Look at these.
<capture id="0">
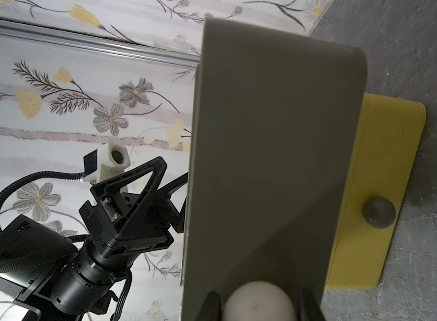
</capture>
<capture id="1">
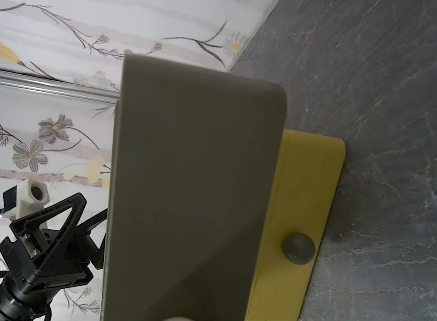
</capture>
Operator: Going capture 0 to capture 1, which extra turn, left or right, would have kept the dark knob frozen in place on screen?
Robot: left
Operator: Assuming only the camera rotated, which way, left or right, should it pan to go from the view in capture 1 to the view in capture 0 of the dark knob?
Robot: left
